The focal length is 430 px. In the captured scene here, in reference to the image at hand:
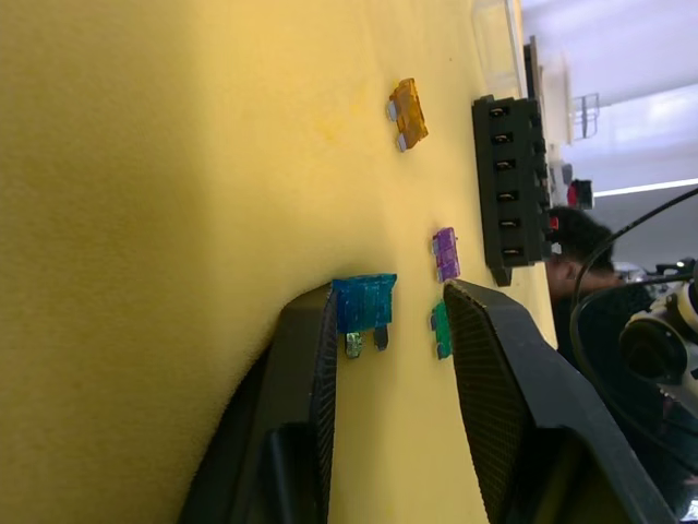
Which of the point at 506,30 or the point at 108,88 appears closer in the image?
the point at 108,88

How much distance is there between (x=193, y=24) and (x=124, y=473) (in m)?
0.066

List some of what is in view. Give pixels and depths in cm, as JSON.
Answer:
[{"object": "blue fuse", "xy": [362, 305], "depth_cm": 9.1}]

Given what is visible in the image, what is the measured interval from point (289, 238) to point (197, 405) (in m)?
0.034

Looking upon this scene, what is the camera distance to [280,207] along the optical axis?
0.263 feet

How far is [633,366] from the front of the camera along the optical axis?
0.417 metres

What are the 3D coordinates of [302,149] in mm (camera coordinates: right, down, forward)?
(-10, -23, 88)

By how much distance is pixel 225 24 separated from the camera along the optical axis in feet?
0.236

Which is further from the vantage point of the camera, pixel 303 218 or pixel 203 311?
pixel 303 218

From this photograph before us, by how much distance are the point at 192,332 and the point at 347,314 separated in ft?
0.116

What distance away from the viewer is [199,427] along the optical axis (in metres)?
0.062

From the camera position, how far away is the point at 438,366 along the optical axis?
0.145 metres

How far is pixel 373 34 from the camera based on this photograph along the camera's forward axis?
0.406ft

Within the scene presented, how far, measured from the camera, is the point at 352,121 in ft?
0.351

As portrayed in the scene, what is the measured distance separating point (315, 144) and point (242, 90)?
0.85 inches

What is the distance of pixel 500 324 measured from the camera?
0.070m

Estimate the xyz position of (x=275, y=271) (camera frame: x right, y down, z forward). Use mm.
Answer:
(-14, 2, 78)

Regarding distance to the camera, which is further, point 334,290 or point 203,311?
point 334,290
